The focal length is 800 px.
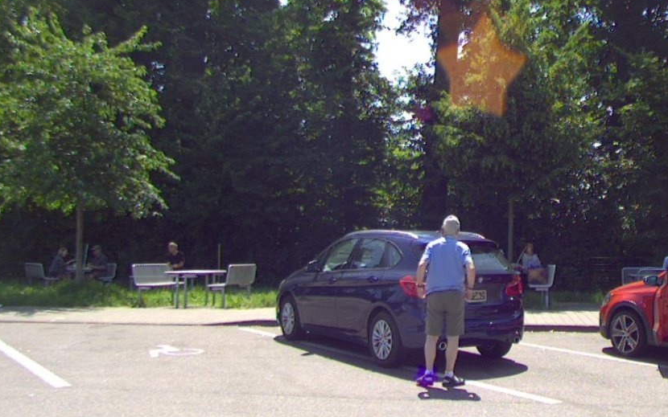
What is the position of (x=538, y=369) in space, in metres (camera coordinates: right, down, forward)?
(2.32, 1.76, 8.84)

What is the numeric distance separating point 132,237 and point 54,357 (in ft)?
67.9

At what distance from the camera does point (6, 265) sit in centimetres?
3199

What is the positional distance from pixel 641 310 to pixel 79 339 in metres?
7.78

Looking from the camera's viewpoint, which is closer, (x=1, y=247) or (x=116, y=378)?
(x=116, y=378)

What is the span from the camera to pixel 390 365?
918cm

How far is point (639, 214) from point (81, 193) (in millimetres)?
19349

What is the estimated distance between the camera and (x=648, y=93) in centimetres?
2456

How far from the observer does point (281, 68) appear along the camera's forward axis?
99.5 ft

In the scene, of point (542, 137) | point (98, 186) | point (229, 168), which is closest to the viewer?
point (542, 137)

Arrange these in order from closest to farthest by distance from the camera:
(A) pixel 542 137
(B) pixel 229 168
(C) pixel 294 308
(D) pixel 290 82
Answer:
(C) pixel 294 308, (A) pixel 542 137, (B) pixel 229 168, (D) pixel 290 82

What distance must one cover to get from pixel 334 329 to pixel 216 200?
16.8m

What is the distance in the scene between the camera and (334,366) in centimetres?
913

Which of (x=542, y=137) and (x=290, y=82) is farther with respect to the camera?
(x=290, y=82)

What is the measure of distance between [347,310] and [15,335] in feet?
17.5

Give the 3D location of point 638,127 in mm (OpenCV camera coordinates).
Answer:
(9616, -2495, 24449)

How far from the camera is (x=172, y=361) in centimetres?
957

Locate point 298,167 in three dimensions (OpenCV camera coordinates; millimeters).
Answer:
(-1104, -1302, 26649)

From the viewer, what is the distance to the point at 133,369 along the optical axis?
901cm

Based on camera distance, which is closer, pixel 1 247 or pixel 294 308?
pixel 294 308

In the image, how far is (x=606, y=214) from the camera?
81.8 feet

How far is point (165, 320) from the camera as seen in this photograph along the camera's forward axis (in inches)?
551

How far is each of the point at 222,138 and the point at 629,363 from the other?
19.1 m
